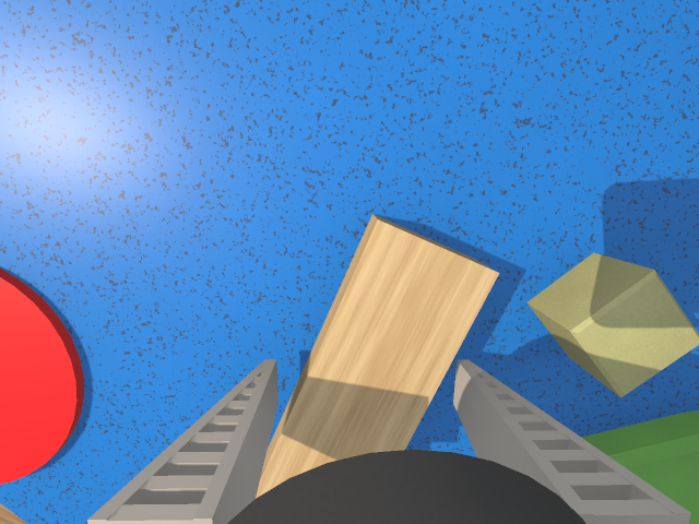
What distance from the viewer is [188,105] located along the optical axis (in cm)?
11.7

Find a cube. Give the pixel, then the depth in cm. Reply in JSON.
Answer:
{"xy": [615, 321], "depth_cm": 10.4}

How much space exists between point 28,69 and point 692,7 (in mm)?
206

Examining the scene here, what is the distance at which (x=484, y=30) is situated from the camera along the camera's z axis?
0.372ft

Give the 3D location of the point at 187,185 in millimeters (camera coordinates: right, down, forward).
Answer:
(-54, -26, 122)

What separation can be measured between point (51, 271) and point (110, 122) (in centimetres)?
5.6

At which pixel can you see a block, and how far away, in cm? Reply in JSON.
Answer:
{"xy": [378, 350], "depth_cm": 11.3}

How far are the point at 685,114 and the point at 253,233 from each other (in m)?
0.147

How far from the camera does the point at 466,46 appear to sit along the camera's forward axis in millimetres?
114

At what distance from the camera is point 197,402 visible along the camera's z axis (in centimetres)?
13.9

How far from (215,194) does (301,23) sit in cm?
6.0

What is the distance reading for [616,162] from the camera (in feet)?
0.400

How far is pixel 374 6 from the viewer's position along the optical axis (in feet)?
0.366

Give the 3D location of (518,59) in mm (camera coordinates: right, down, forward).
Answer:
(53, -63, 115)

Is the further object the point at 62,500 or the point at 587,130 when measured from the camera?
the point at 62,500

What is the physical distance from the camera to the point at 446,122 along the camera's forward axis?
11.9 cm

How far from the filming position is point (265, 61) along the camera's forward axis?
114 millimetres

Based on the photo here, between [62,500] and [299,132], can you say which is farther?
[62,500]
